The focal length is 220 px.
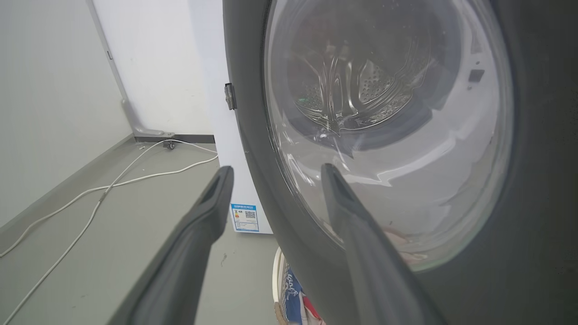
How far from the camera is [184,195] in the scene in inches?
33.67

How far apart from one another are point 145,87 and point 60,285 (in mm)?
848

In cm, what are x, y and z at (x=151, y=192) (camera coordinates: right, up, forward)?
(-54.0, -14.4, 87.5)

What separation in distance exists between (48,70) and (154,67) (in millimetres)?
369

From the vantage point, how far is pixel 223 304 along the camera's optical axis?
0.519 meters

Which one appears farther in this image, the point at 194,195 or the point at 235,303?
the point at 194,195

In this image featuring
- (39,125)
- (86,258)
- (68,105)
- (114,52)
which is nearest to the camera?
(86,258)

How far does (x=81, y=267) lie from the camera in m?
0.606

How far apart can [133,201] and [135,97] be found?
1.814 ft

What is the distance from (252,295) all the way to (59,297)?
506mm

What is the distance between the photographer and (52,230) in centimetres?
71.6

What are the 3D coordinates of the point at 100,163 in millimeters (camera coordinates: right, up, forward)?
(-844, -32, 974)

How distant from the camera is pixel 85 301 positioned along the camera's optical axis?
52.6 centimetres

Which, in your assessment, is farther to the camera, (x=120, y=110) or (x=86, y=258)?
(x=120, y=110)

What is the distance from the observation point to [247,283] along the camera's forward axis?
0.557m

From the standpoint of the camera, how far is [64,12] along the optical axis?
30.25 inches

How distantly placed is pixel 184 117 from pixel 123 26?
45.0cm

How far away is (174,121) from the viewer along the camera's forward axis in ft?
3.750

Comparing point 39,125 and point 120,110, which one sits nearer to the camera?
point 39,125

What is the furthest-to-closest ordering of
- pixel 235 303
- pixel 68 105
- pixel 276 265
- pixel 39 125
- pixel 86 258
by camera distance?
pixel 68 105
pixel 39 125
pixel 86 258
pixel 235 303
pixel 276 265

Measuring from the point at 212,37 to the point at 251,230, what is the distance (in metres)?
0.502

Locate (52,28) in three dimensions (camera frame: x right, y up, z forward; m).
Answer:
(-0.838, 0.455, 0.732)

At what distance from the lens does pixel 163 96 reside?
107.3 centimetres
